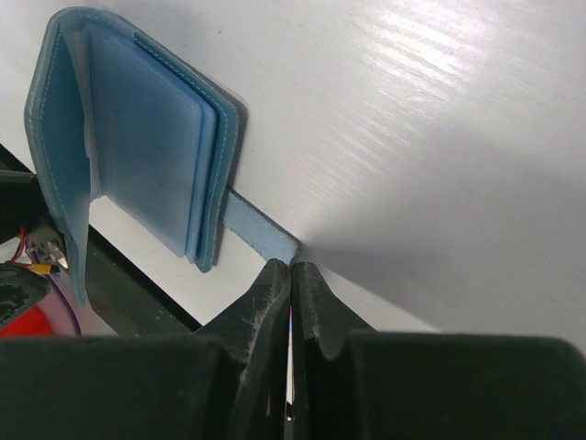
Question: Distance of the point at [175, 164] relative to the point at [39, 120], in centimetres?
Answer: 5.1

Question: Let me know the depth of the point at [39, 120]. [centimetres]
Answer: 14.4

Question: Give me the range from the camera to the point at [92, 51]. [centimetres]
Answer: 16.7

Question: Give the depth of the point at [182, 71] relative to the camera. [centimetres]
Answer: 14.6

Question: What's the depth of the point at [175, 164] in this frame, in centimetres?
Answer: 16.9

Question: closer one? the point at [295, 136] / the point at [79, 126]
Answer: point at [295, 136]

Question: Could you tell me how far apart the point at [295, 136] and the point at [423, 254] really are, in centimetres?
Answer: 5.8

